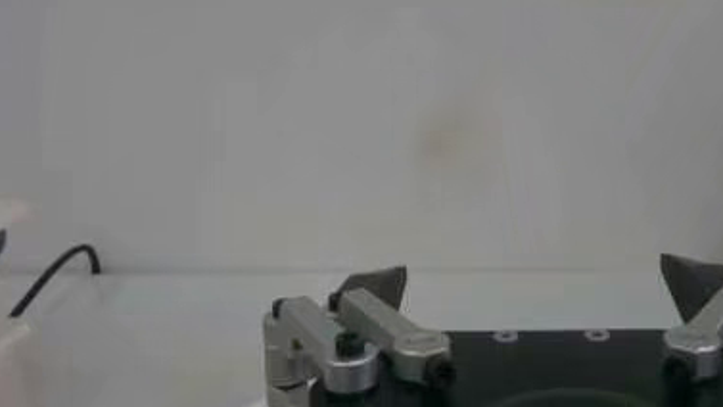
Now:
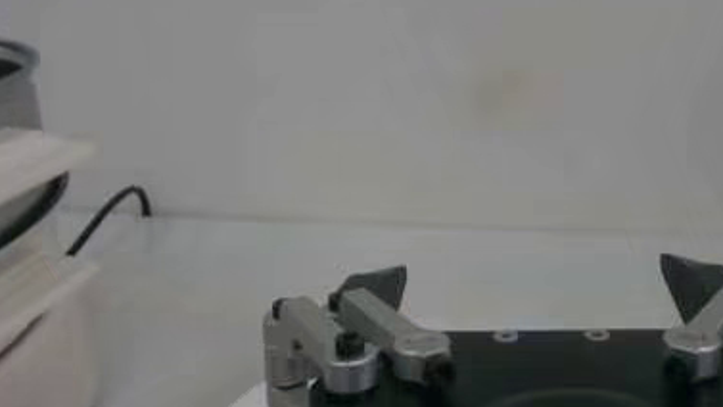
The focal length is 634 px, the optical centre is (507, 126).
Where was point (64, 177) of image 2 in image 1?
[1, 235]
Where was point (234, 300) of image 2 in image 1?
[184, 354]
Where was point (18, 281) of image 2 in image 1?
out of view
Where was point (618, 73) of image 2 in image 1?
[560, 115]
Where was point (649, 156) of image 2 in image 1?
[594, 194]
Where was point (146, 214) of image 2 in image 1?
[96, 271]
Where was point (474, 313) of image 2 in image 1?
hidden
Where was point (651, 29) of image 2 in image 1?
[589, 72]
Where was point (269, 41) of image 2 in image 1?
[219, 94]
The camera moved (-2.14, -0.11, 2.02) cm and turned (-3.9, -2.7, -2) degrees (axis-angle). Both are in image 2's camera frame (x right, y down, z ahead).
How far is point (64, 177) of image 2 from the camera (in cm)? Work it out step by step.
Match in image 1: (1, 235)
Lens distortion: too large to triangulate
Depth ≈ 33.6 cm
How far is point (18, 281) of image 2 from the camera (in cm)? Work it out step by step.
Match in image 1: out of view, so can't triangulate
Depth ≈ 28.7 cm
